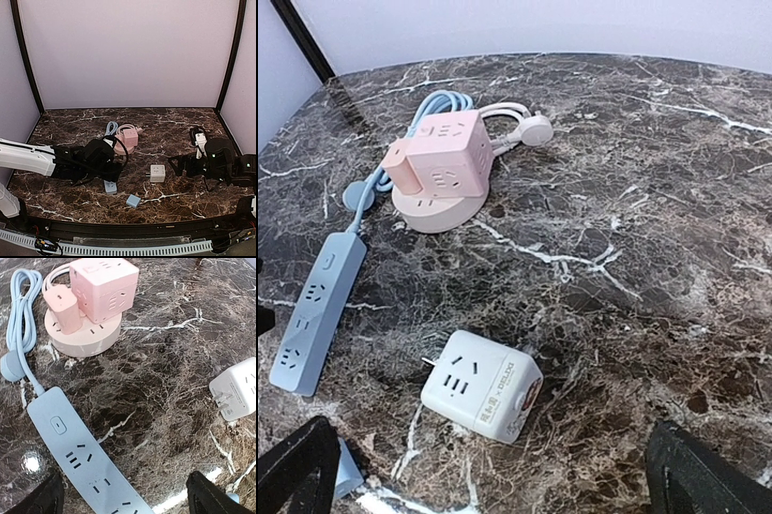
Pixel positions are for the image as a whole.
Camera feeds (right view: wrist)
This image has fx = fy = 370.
Within 50 mm, is the end effector aimed at the white cube plug near (481, 389)?
=> no
what depth is the white cube plug near (481, 389) at
=> 209 mm
